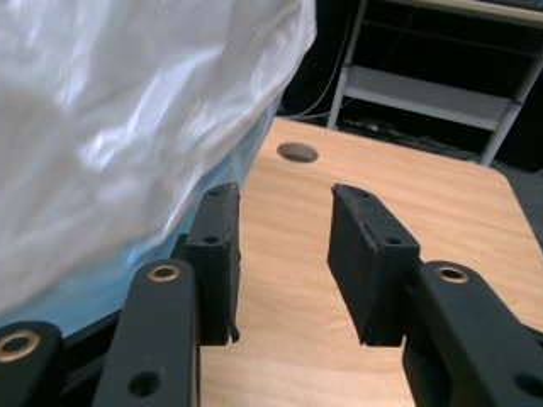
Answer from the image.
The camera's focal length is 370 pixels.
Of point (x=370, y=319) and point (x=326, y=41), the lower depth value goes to point (x=370, y=319).
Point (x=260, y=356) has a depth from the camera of 0.23 metres.
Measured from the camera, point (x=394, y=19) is 1.60 metres away.
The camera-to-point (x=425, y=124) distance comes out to 1.97 metres.
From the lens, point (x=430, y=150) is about 1.93 metres away.
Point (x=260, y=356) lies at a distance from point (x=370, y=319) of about 0.17 metres.
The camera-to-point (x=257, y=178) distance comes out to 0.38 metres.
